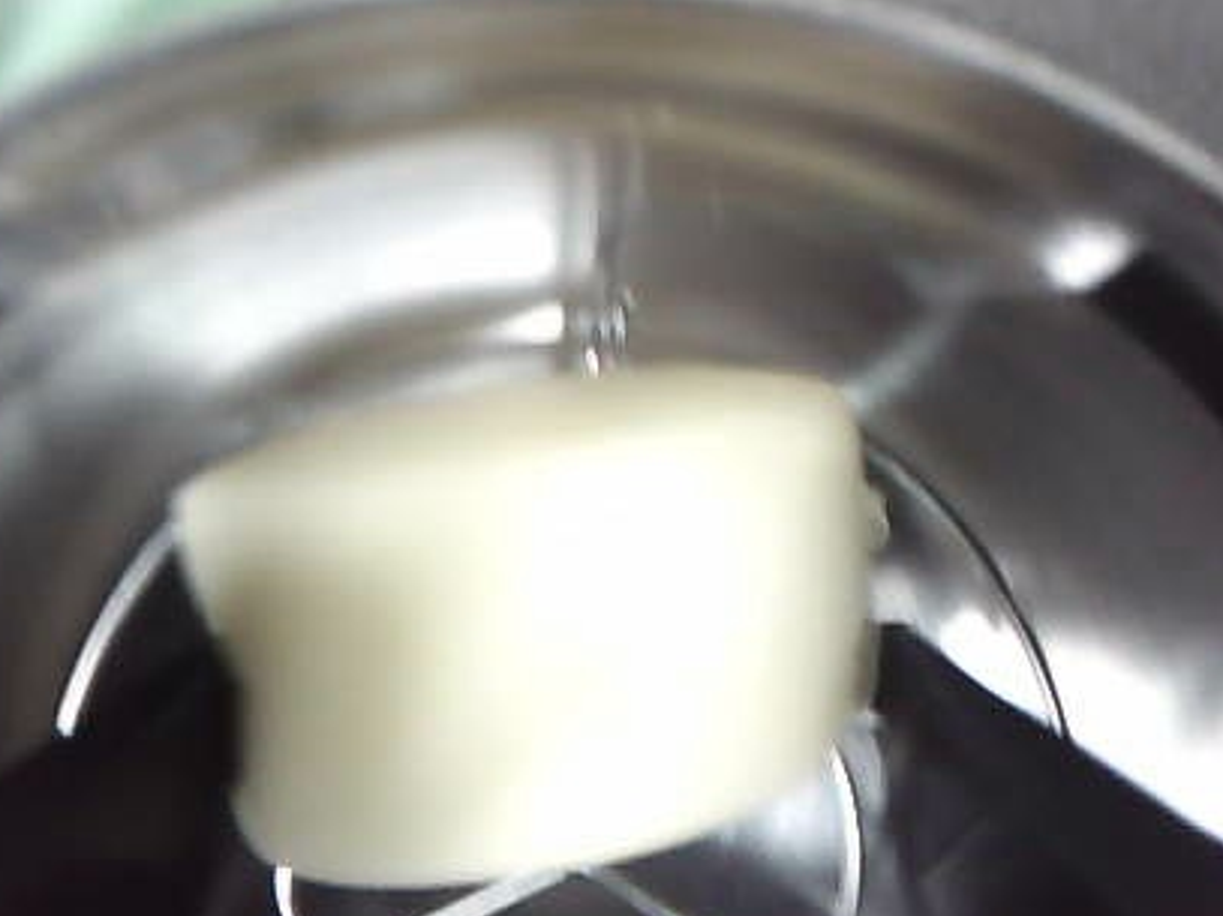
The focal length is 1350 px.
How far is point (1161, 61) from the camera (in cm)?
23.9
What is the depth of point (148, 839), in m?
0.101
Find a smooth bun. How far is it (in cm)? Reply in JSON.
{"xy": [536, 626], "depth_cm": 9.9}
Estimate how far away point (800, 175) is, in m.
0.102
